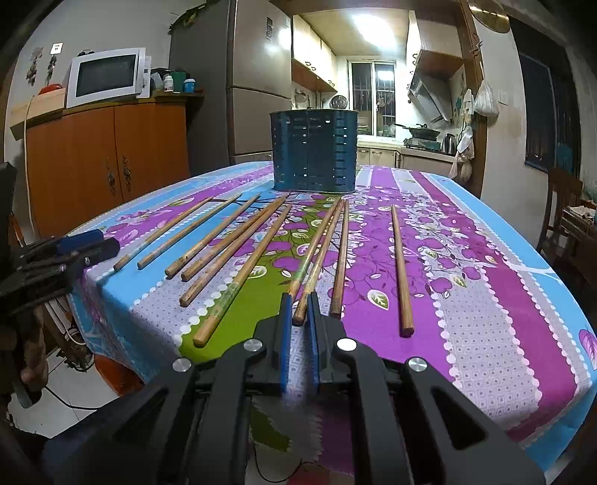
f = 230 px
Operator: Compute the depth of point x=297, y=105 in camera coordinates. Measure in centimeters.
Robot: 262.0 cm
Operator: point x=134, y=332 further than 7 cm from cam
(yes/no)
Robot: yes
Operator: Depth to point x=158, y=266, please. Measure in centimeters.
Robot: 17.7 cm
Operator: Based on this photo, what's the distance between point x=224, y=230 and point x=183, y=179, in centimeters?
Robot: 99.5 cm
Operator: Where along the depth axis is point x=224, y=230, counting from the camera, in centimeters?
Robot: 24.1 cm
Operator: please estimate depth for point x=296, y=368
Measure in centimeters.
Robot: 9.5 cm
